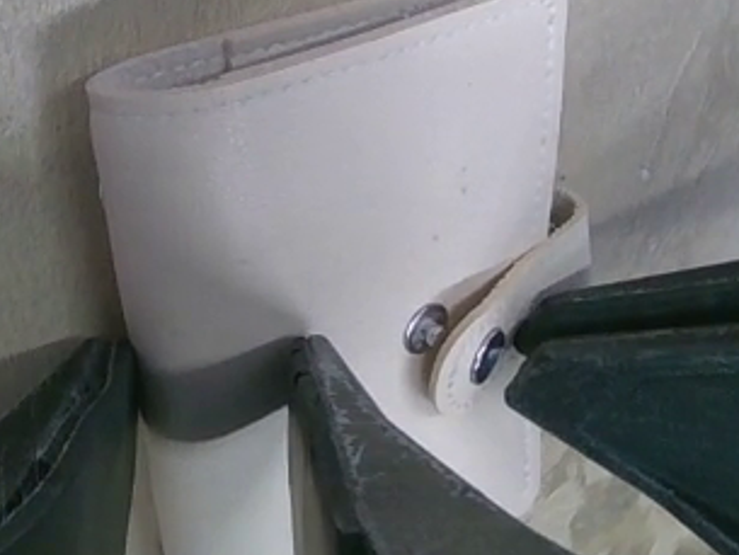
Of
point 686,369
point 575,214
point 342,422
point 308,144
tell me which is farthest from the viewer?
point 575,214

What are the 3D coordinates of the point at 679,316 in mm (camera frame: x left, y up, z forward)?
(-48, -6, 170)

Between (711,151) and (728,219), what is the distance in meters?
0.02

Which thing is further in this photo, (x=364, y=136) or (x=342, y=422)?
(x=364, y=136)

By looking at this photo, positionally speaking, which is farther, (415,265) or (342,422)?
(415,265)

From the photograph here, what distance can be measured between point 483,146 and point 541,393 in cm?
4.0

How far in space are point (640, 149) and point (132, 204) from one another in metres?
0.12

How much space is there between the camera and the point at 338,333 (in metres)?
0.15

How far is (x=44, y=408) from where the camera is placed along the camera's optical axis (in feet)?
0.35

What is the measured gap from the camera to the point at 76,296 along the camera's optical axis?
5.63 inches

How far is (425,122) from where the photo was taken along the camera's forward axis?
0.475 feet

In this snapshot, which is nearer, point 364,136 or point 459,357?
point 364,136

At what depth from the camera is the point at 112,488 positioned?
117 millimetres

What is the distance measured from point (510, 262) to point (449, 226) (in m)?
0.02

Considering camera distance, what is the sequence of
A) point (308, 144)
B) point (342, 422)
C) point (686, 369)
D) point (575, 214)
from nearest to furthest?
point (342, 422) → point (308, 144) → point (686, 369) → point (575, 214)

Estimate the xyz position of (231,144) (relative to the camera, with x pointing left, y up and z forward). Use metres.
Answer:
(0.017, 0.017, 0.128)

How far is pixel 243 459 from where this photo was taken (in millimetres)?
154

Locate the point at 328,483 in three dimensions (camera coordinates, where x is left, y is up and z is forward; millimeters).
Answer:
(4, -18, 92)

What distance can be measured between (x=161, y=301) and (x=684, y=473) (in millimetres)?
83

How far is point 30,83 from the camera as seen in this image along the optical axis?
0.411 feet

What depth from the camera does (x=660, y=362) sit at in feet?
0.51

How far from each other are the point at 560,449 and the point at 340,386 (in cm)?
13.0

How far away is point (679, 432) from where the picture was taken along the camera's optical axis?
161 mm
